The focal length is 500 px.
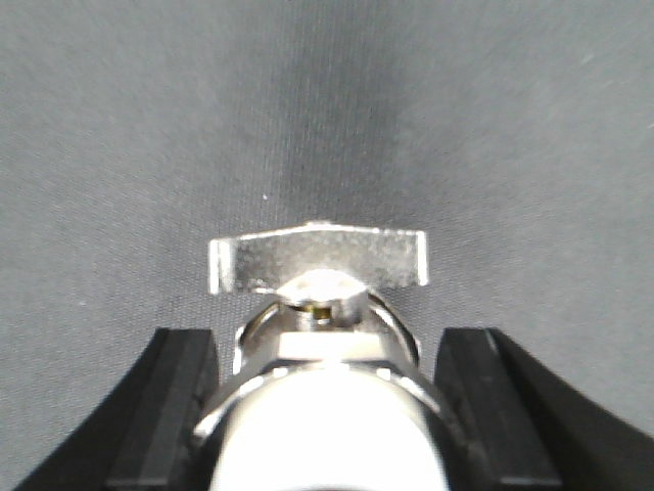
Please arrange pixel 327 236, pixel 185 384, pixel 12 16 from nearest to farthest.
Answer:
pixel 185 384, pixel 327 236, pixel 12 16

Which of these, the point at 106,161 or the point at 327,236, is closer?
the point at 327,236

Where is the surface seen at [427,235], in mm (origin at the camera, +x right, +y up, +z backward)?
(53, -3, -262)

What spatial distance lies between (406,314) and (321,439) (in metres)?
0.192

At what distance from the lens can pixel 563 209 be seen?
264 millimetres

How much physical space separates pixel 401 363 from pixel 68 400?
22.4 cm

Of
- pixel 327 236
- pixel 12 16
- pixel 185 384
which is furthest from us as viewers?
pixel 12 16

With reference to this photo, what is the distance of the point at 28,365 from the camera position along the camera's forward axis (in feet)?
0.830

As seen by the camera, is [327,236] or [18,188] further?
[18,188]

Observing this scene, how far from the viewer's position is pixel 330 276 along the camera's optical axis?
0.380 ft

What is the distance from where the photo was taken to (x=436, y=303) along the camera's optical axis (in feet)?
0.862

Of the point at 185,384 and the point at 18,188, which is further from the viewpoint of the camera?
the point at 18,188

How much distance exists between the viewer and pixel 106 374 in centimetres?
25.5

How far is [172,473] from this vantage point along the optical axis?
0.071 metres

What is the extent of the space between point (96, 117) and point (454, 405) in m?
0.231

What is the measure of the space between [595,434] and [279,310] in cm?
6.8

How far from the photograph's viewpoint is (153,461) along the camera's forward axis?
0.237 ft

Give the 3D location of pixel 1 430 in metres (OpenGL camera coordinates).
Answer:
(-0.162, -0.100, -0.252)

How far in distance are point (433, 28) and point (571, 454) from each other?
0.234m

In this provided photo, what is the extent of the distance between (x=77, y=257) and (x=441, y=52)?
0.697ft

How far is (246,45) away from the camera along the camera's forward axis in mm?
258

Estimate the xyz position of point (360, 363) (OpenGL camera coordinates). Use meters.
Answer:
(0.006, -0.024, -0.090)

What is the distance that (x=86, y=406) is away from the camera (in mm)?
254
